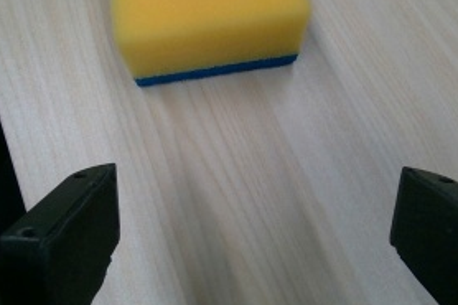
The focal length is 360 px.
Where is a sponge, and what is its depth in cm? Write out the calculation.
Location: (210, 14)
Edge pixels: (112, 22), (307, 22)
Size in pixels = 307 − 112 = 195 px
Actual size ≈ 6.9 cm
Depth = focal length × actual size ÷ size in pixels = 360 × 6.9 ÷ 195 = 12.7 cm
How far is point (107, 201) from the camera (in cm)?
8.7
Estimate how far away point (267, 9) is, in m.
0.125
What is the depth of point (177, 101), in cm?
15.3
